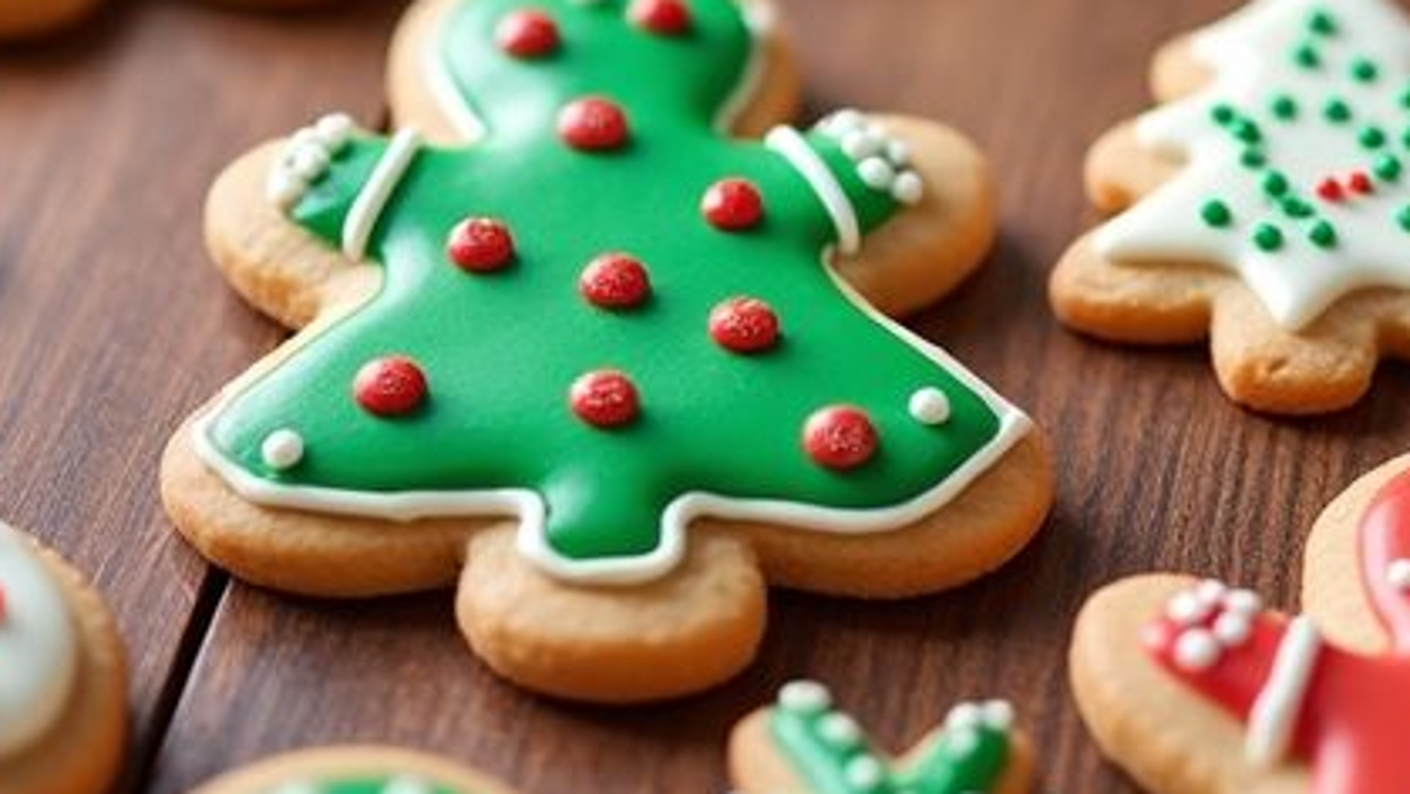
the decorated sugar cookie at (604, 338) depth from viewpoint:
543 millimetres.
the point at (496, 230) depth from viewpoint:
551 millimetres.
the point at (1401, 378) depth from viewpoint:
557 millimetres.
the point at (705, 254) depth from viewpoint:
553 millimetres.
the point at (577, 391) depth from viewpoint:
535 millimetres.
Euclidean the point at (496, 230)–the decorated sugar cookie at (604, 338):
18 millimetres.
